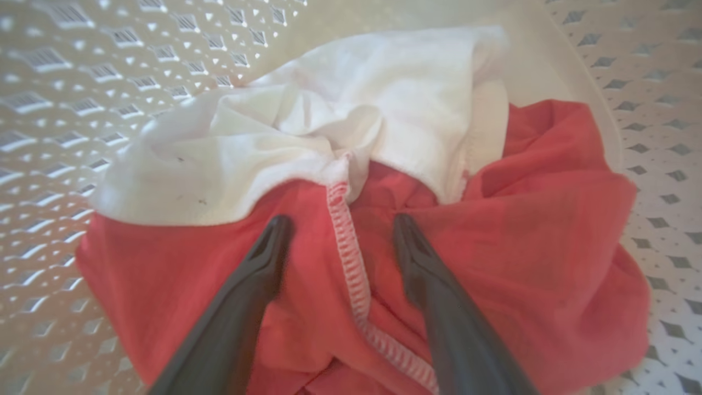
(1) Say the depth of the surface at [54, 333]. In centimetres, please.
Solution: 11.6 cm or so.
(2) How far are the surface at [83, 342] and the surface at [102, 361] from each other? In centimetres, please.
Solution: Just about 1.4 cm.
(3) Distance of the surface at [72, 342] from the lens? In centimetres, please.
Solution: 12.2 cm or so.
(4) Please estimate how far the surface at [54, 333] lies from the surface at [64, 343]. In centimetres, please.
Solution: approx 0.7 cm
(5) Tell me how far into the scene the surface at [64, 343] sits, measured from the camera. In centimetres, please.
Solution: I'd estimate 11.9 cm.
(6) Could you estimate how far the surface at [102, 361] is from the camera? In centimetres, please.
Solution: The depth is 13.1 cm.
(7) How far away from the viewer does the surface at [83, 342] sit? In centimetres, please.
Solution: 12.6 cm from the camera.
